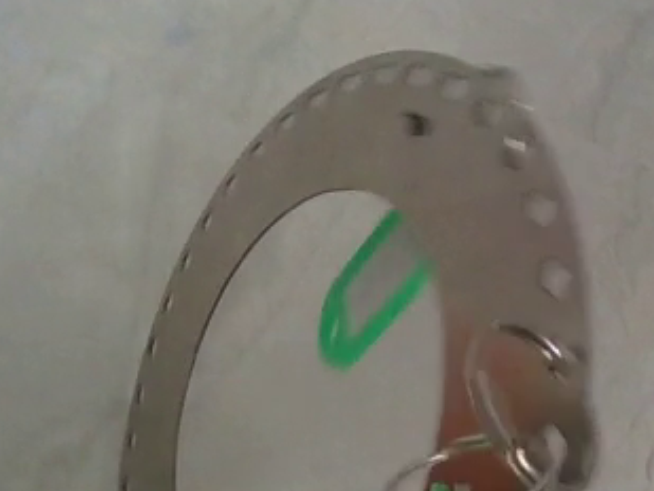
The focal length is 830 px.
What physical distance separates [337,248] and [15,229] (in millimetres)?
88

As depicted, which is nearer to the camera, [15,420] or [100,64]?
[15,420]

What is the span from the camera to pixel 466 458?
105 mm

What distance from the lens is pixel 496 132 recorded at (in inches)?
4.84

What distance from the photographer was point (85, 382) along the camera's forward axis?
0.706 feet

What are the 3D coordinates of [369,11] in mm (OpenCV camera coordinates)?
(17, -84, 315)

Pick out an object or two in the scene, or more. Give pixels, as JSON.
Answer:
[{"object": "tilted keyring", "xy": [500, 197]}]

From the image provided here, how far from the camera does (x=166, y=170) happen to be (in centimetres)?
25.4

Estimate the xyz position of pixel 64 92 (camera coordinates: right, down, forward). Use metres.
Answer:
(-0.074, -0.043, 0.258)

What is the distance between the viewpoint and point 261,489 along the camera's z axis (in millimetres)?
212

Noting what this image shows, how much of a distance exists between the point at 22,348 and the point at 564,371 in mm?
155

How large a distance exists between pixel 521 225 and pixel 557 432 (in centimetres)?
3.0

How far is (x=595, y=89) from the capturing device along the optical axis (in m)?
0.33

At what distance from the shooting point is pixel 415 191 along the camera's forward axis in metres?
0.13

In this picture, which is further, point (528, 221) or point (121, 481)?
point (121, 481)

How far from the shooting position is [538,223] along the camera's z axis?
11.1 centimetres

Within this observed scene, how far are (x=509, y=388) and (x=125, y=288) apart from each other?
149mm

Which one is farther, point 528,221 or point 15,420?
point 15,420
